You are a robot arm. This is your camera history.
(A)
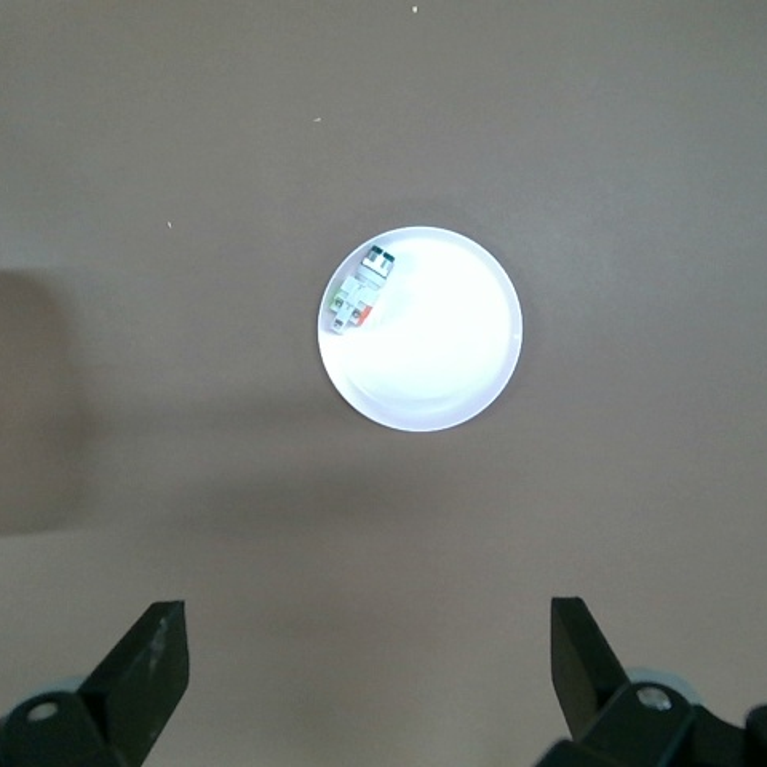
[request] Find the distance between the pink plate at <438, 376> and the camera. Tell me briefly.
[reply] 22.6 inches, roughly.
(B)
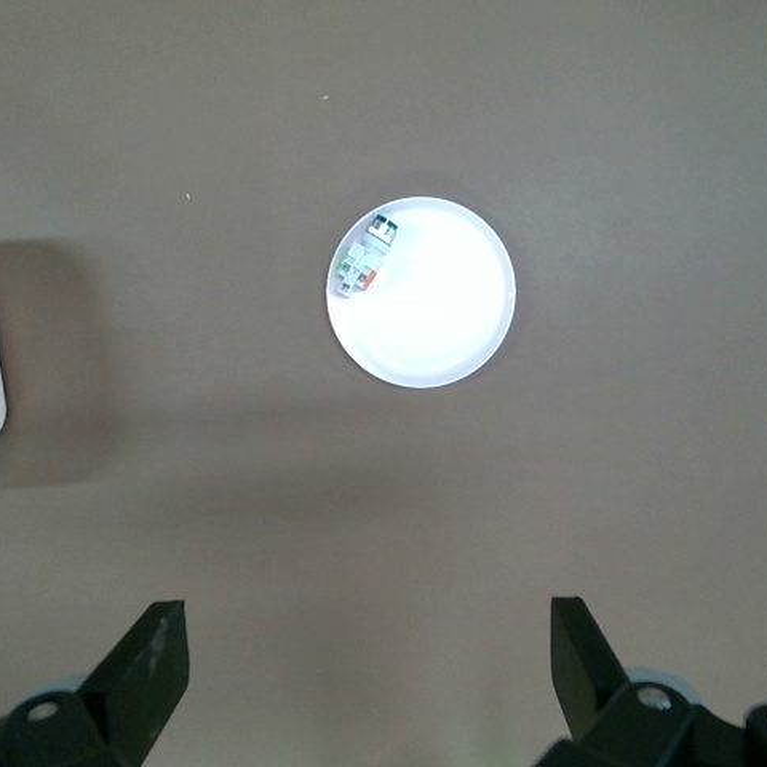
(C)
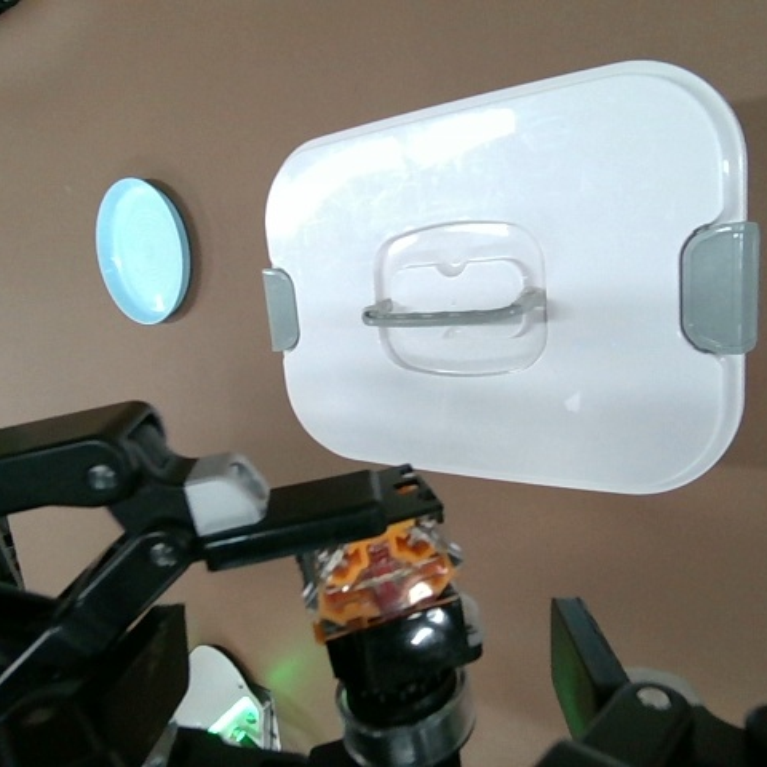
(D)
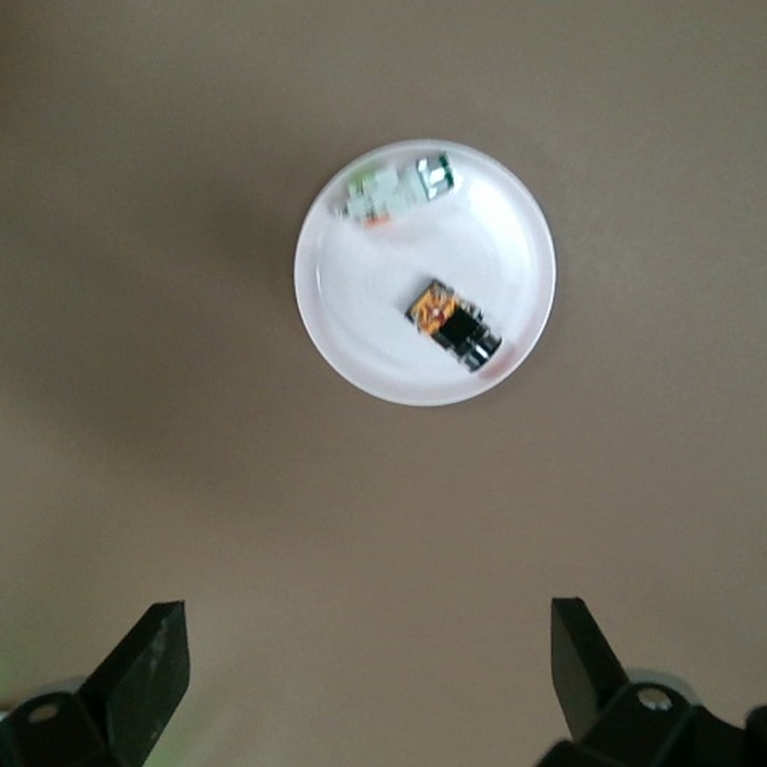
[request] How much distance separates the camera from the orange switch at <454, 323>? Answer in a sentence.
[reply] It's 17.1 inches away.
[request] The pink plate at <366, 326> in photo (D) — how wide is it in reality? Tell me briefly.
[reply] 7.4 inches
